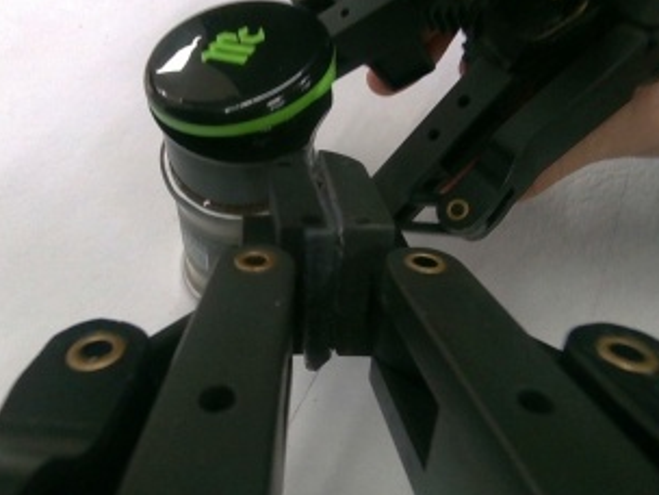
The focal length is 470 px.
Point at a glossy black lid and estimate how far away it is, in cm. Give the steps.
Location: (241, 68)
Endpoints: (148, 69), (332, 69)
Size in the image = 332 - 148 = 184 px
Actual size ~ 3.8 cm
Distance from the camera = focal length * actual size / size in the image = 470 * 3.8 / 184 = 9.7 cm
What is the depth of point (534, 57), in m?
0.105
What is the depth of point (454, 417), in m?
0.058
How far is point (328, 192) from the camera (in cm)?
9.4
